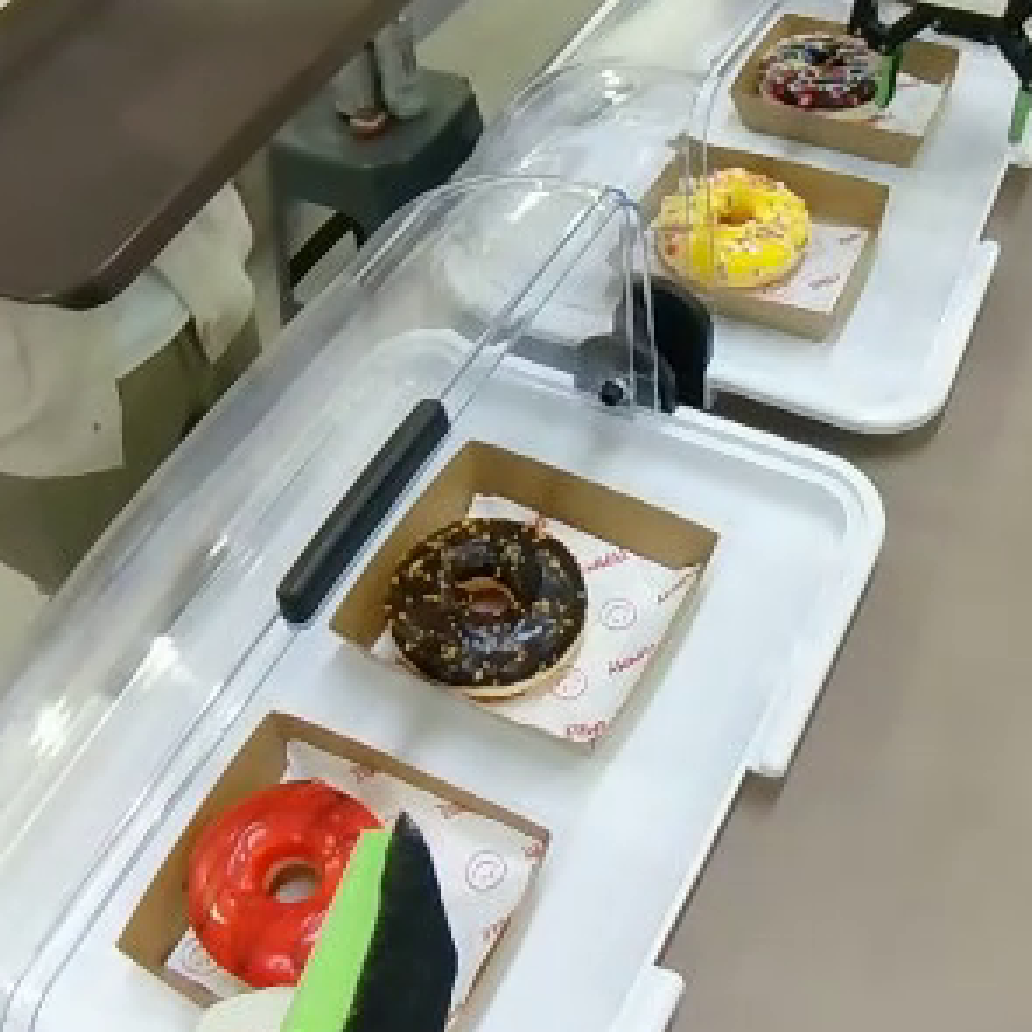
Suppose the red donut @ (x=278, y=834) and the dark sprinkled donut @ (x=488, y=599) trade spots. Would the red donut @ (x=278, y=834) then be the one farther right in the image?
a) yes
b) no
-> a
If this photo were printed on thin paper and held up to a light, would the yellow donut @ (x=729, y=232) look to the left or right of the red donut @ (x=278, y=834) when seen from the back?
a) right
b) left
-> b
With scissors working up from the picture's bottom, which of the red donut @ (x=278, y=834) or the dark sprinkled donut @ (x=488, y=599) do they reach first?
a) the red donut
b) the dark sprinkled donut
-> a
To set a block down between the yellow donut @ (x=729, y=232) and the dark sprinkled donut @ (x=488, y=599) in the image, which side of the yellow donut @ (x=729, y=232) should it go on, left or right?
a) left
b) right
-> a
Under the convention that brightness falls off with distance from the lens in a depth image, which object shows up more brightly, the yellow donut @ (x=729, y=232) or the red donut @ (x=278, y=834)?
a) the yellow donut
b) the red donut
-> b
